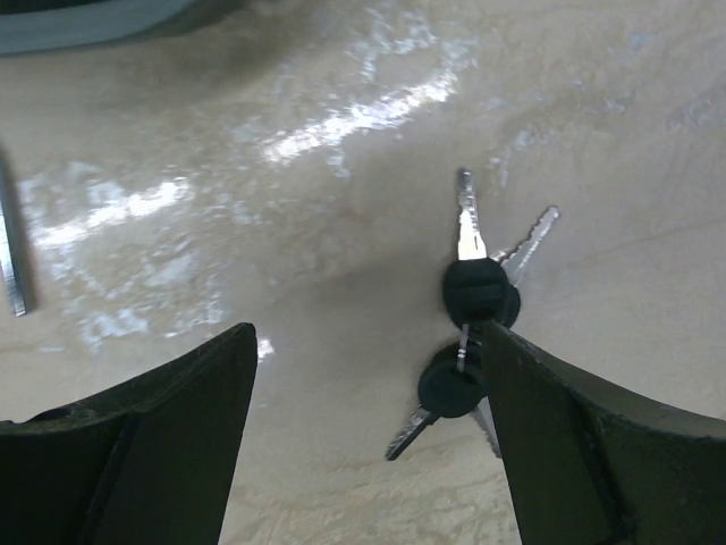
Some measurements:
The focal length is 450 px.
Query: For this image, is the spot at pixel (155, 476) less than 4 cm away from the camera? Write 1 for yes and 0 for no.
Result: 0
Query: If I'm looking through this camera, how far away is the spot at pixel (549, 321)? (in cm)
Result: 19.5 cm.
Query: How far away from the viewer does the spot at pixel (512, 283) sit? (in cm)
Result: I'd say 19.1 cm.
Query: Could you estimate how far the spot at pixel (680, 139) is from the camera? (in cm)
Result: It's about 17.9 cm away.
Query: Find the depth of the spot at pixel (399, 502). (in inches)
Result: The spot at pixel (399, 502) sits about 8.5 in away.
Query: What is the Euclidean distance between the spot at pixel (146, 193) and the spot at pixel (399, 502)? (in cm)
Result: About 18.0 cm apart.
